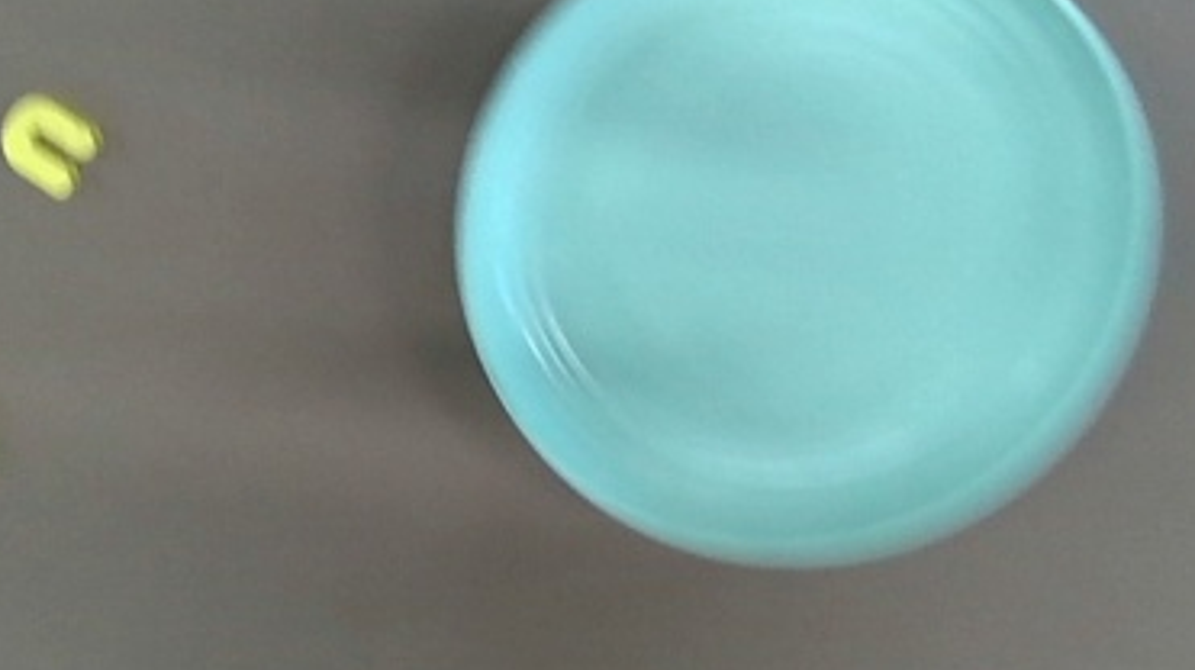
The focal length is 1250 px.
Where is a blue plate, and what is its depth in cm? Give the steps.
Position in the image: (813, 185)
Edges: (458, 230), (1157, 230)
Span in the image = 1157 - 458 = 699 px
Real span ≈ 19.9 cm
Depth = focal length * real span / span in the image = 1250 * 19.9 / 699 = 35.6 cm
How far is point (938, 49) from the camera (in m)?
0.357
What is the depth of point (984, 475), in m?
0.383
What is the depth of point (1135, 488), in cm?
40.3
